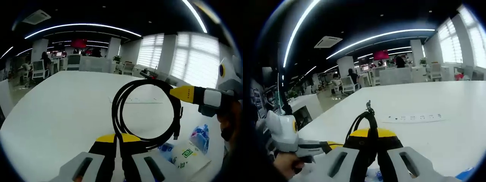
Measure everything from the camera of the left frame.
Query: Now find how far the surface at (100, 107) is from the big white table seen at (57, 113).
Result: Close to 146 mm.
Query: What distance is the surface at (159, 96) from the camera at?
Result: About 497 mm.
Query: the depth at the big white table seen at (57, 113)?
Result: I'd estimate 183 mm.
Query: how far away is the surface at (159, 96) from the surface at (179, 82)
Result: Somewhere around 2252 mm.
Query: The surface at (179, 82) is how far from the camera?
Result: It's about 2003 mm away.
